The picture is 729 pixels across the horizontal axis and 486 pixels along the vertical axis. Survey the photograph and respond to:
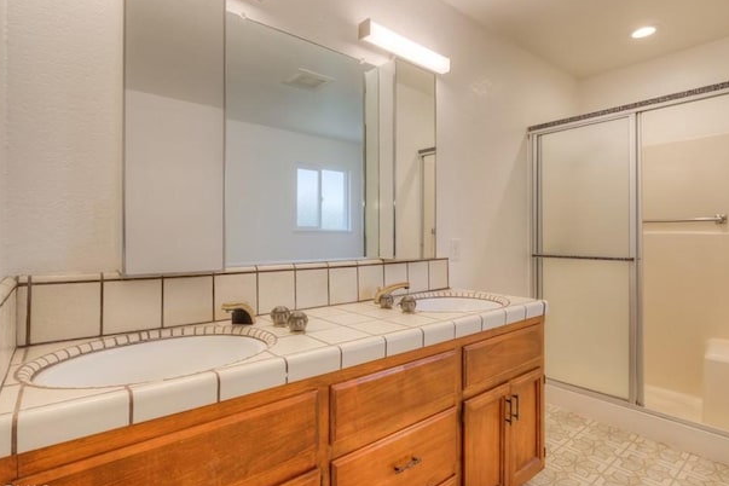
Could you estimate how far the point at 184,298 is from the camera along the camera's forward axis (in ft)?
3.88

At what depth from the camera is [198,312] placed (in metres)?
1.20

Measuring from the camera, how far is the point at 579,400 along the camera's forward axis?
2.42 meters

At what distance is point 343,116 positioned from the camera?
1670 mm

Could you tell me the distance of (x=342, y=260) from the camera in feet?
5.32

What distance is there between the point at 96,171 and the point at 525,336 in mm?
1537

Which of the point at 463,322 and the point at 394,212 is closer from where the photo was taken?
the point at 463,322

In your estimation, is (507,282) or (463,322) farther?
(507,282)

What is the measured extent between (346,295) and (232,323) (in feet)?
1.70

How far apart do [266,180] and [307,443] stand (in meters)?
0.89

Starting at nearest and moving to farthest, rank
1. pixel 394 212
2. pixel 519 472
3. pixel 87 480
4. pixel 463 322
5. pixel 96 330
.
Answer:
1. pixel 87 480
2. pixel 96 330
3. pixel 463 322
4. pixel 519 472
5. pixel 394 212

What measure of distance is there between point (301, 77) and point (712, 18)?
2.34 metres

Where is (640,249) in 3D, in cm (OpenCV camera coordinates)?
(152, 4, 221)

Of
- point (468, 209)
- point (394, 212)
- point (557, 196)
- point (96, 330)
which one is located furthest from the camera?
point (557, 196)

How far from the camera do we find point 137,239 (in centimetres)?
106

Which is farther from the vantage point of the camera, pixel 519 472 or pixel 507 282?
pixel 507 282

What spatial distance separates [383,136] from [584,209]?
1469mm

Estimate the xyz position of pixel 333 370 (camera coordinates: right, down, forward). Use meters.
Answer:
(-0.07, 0.30, 0.94)

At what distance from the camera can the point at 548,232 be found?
2.60 meters

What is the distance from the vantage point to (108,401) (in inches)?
25.3

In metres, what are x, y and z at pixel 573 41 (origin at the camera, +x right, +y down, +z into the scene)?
(1.28, -1.24, 2.47)

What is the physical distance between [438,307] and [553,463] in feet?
3.15

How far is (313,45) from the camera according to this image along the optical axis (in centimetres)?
155
